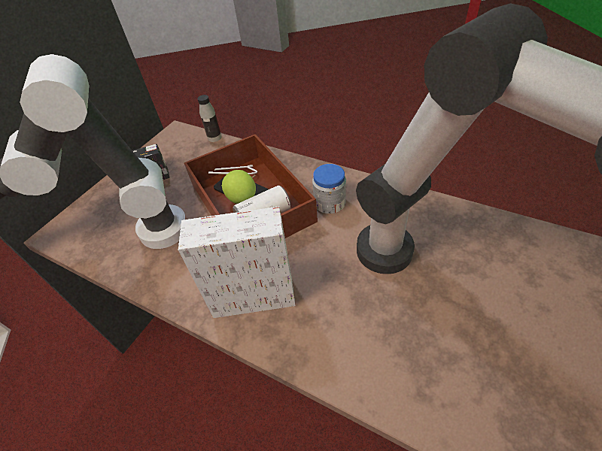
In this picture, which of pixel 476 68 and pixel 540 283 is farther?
pixel 540 283

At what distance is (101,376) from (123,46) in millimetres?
1154

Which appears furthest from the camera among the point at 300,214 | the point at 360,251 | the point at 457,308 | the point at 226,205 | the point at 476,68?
the point at 226,205

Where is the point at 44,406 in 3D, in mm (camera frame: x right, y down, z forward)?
(-920, 650, 1365)

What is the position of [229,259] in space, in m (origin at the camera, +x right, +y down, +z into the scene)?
(-0.114, 0.055, 0.608)

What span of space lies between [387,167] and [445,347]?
33.2 cm

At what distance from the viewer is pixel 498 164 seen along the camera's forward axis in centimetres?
202.4

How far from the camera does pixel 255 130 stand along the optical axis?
2.410 metres

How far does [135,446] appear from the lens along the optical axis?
1.256 meters

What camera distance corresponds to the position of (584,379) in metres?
0.612

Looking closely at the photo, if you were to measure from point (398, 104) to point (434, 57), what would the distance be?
2.200 metres

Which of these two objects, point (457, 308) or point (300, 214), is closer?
point (457, 308)

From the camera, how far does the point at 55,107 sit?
0.588 meters

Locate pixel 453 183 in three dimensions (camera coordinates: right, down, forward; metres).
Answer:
(0.784, -0.215, 1.956)

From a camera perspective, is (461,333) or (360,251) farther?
(360,251)

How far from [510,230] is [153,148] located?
0.873 meters

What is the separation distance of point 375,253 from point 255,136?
1.509 ft

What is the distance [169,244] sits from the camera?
2.818ft

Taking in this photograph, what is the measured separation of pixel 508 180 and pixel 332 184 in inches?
58.90

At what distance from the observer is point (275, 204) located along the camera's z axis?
851 millimetres

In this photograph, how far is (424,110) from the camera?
0.494m

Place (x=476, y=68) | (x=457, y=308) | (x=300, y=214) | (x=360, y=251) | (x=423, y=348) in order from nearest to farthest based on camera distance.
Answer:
(x=476, y=68) < (x=423, y=348) < (x=457, y=308) < (x=360, y=251) < (x=300, y=214)

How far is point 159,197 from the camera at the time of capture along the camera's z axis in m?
0.771
